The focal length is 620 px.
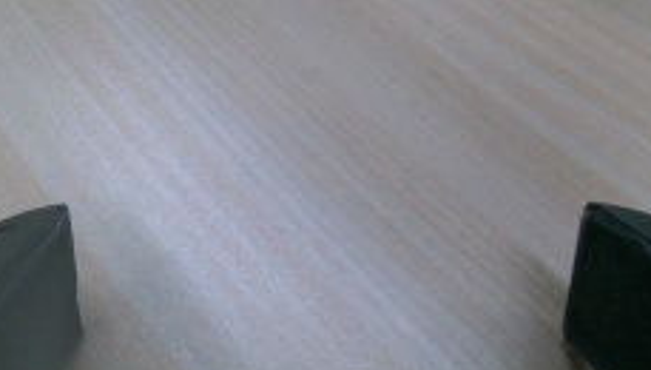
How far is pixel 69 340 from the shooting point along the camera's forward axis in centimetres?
9.5

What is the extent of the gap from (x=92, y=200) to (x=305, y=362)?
49 millimetres

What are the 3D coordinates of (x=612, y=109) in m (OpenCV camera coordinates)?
(0.057, -0.015, 0.129)

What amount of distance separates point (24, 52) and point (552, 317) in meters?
0.115

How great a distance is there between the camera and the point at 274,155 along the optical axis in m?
0.118

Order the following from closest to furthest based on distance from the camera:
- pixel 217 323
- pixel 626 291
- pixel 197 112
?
pixel 626 291, pixel 217 323, pixel 197 112

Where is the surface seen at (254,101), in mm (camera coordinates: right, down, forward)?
(-15, -17, 124)

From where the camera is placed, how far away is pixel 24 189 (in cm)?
11.0

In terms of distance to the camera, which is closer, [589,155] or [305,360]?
[305,360]

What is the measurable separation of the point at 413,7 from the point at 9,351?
0.109 meters

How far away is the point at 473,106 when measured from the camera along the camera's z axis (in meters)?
0.127

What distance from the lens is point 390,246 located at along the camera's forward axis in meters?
0.111

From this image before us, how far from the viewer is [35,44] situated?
12.8cm

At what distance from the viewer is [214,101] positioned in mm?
124

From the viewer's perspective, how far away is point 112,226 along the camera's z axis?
10.8 centimetres

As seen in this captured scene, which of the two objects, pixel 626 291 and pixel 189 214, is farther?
pixel 189 214

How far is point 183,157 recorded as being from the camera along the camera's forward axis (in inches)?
4.58

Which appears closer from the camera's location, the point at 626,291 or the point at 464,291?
the point at 626,291

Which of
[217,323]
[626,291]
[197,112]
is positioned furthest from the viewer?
[197,112]

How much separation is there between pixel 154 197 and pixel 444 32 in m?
0.071

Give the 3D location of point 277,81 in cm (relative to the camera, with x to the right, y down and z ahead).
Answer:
(-1.0, -2.1, 12.7)

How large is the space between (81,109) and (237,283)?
1.94 inches

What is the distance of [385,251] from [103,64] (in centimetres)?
7.0
